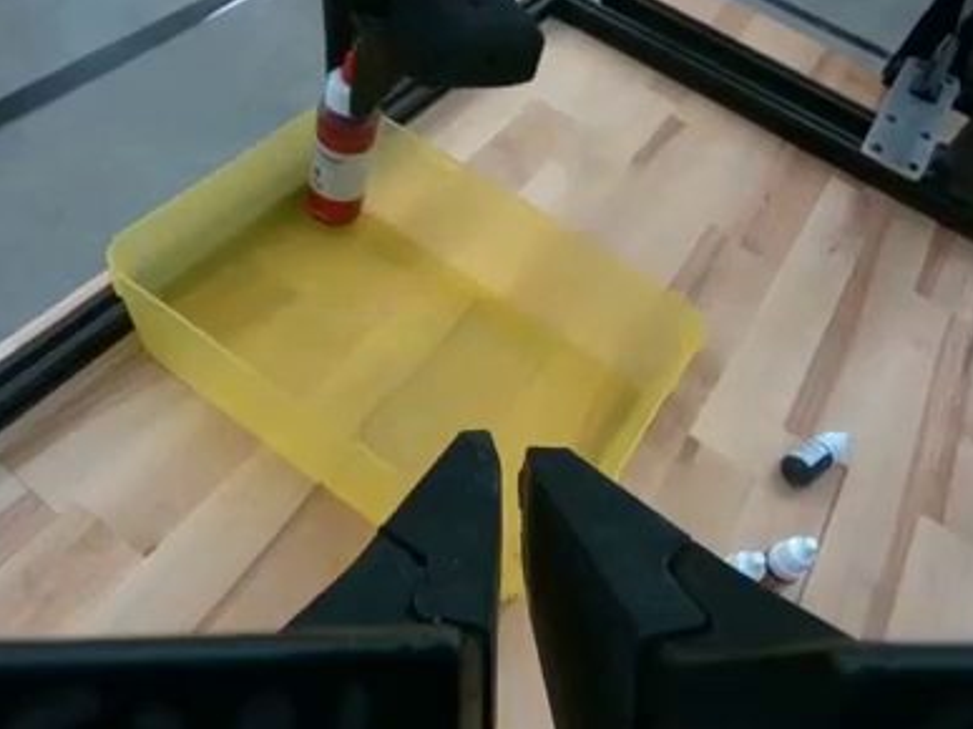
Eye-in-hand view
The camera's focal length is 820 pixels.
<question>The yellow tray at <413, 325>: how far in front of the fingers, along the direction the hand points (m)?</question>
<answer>About 0.348 m.</answer>
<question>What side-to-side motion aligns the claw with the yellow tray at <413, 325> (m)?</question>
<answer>0.029 m left.</answer>
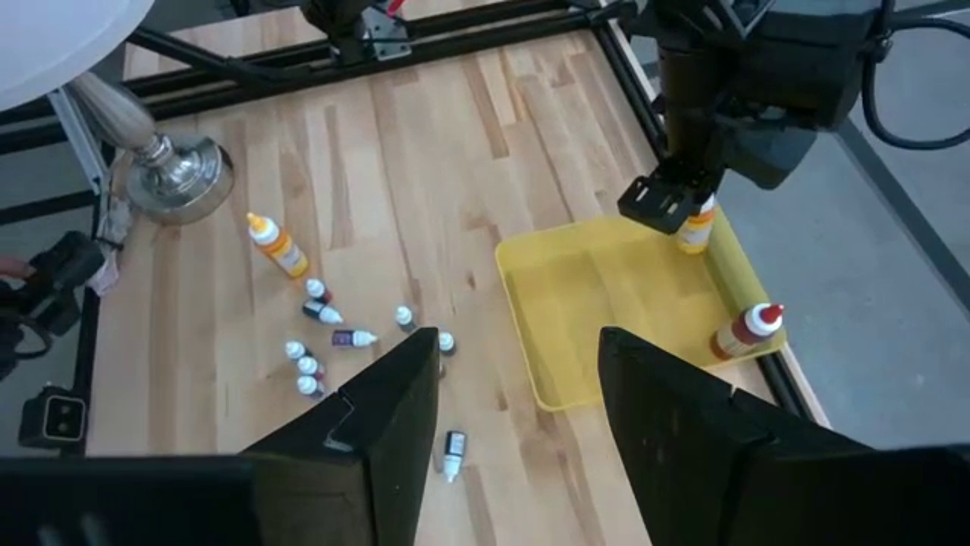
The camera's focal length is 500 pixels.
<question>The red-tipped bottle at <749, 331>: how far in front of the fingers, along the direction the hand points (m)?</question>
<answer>About 0.318 m.</answer>
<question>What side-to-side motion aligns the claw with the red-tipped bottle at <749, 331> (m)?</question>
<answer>0.242 m right.</answer>
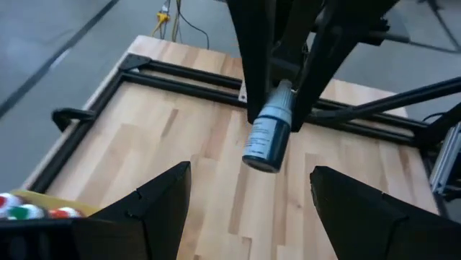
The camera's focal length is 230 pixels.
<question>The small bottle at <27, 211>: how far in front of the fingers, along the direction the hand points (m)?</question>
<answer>About 0.135 m.</answer>
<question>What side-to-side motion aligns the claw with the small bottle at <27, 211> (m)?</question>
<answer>0.262 m left.</answer>
